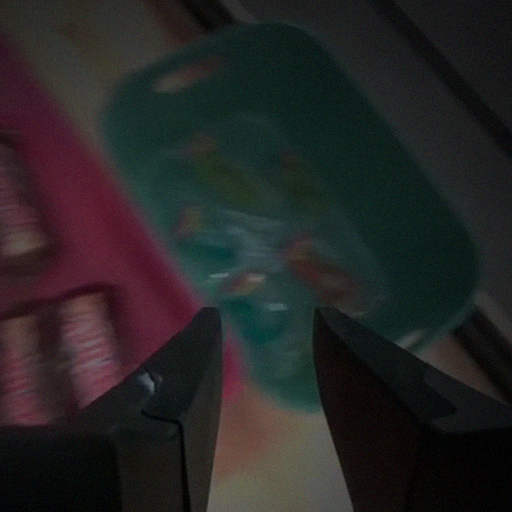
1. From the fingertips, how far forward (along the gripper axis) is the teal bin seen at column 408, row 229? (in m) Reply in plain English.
Approx. 0.17 m.
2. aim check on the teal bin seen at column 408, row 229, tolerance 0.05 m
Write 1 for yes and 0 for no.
0
